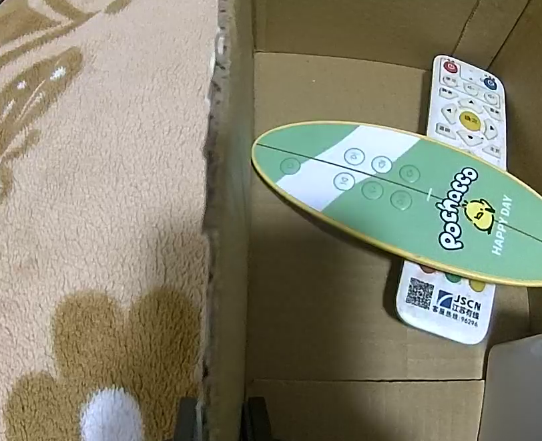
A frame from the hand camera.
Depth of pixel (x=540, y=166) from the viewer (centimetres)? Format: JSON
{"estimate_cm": 16.7}
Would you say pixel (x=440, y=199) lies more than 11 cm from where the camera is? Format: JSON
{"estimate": true}
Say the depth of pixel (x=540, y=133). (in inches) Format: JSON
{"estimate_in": 6.6}
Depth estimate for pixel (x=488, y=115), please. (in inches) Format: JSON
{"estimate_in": 7.2}
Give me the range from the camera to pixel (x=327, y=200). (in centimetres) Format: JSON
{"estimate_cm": 16.3}
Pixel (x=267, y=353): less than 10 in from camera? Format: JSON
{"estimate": true}
